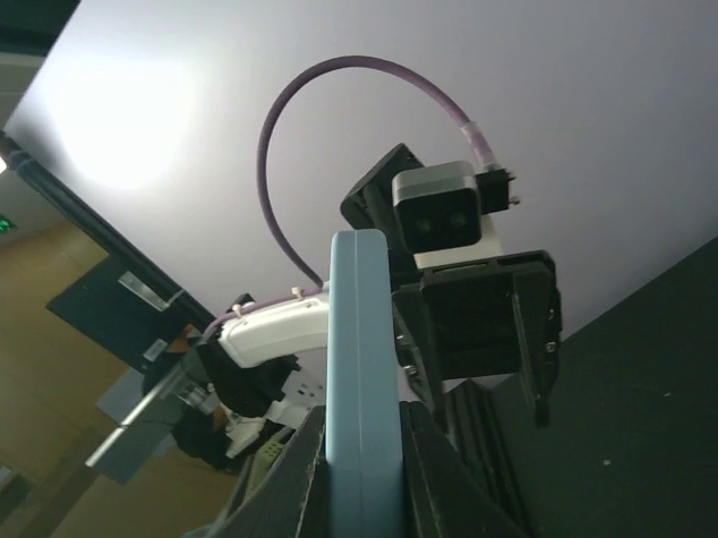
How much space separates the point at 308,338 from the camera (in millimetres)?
456

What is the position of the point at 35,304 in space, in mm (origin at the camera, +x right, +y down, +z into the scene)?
(-2453, 267, 3299)

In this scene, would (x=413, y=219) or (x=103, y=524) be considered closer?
(x=413, y=219)

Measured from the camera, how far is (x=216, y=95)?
71.0 cm

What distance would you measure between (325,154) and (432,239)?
527mm

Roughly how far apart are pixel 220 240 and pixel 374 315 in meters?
0.766

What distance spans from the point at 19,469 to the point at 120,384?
78.3 cm

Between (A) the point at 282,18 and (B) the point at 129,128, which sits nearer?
(A) the point at 282,18

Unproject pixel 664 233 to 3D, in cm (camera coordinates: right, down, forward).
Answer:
(51.6, -5.9, 74.7)

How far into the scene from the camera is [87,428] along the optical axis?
318.3cm

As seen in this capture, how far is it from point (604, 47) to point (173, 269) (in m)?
0.808

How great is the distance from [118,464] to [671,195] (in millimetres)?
1169

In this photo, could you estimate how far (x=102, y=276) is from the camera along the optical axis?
902 mm

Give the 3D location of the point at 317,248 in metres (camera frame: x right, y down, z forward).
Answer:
(-0.075, -0.037, 0.800)

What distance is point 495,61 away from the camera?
2.193 feet

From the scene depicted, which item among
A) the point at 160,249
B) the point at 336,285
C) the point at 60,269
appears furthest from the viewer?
the point at 60,269

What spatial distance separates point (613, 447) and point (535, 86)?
52.1 cm

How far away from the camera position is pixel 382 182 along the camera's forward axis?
0.310 meters

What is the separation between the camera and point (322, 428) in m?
0.083

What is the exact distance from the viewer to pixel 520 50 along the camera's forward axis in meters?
0.661

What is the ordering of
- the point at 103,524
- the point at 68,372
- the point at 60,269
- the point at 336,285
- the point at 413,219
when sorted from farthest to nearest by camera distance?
1. the point at 60,269
2. the point at 68,372
3. the point at 103,524
4. the point at 413,219
5. the point at 336,285

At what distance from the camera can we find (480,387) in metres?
0.842

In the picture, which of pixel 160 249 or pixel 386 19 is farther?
pixel 160 249
